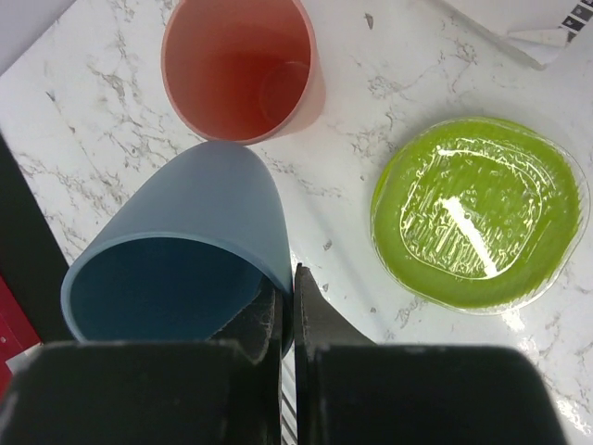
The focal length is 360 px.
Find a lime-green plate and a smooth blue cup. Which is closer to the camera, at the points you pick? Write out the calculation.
Lime-green plate: pixel (480, 208), depth ≈ 28.3 cm
Smooth blue cup: pixel (182, 259), depth ≈ 17.4 cm
Depths: 17.4 < 28.3
Closer to the camera: smooth blue cup
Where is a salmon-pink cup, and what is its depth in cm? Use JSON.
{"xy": [244, 79], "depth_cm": 27.4}
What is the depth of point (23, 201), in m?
0.396
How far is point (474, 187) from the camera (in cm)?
28.1
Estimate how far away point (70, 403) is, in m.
0.031
